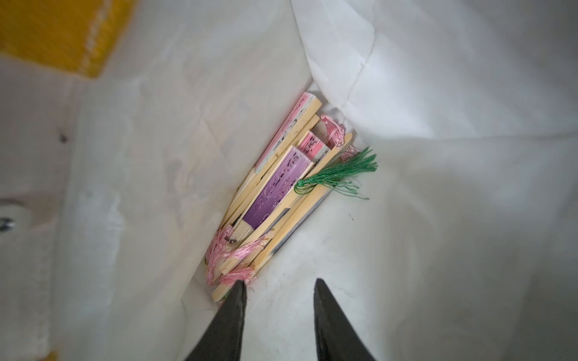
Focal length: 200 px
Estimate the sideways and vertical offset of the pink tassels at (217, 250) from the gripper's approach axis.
4 inches to the left; 5 inches down
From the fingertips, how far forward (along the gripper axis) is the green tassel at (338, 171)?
Around 6 inches
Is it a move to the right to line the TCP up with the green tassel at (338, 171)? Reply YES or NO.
YES
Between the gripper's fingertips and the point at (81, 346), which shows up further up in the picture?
The gripper's fingertips
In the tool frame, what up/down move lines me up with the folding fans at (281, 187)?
1 inch down
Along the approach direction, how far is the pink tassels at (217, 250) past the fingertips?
Around 6 inches
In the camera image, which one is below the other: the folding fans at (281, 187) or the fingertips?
The fingertips
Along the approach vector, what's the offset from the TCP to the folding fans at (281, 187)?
Around 6 inches
